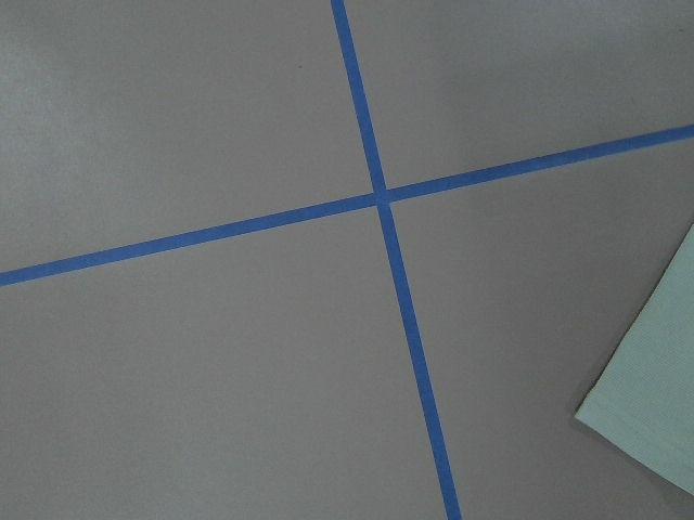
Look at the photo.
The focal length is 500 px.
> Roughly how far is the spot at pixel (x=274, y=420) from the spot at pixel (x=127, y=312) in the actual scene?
13.7cm
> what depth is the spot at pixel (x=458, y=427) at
37.0cm
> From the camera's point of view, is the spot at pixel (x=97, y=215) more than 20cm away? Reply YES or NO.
YES
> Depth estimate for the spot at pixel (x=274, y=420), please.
37.2cm
